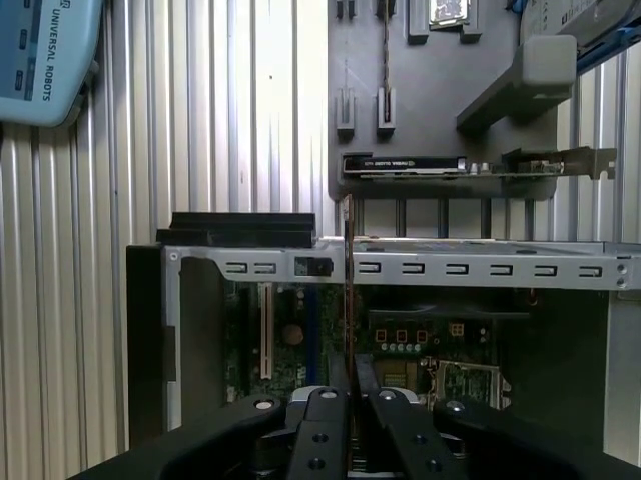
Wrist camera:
- straight-line distance the spot at <10, 150> to the spot at <82, 369> (millimeters): 229
- front-most of the spot at <622, 201>, the spot at <424, 458>: spot at <424, 458>
- measured depth of the spot at <10, 150> (millimeters): 388
- the spot at <82, 369> distance from viewpoint (millimeters): 390
- depth of the spot at <280, 207> (millimeters): 372
- estimated depth of the spot at <3, 386> (millimeters): 398
